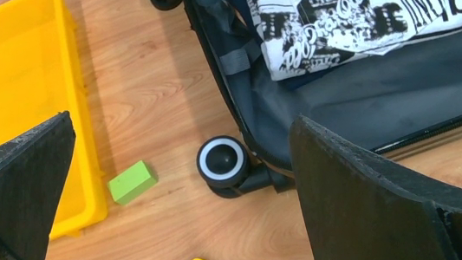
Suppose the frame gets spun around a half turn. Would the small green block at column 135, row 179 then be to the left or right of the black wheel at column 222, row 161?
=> Right
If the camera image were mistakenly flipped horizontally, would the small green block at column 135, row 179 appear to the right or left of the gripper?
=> Right
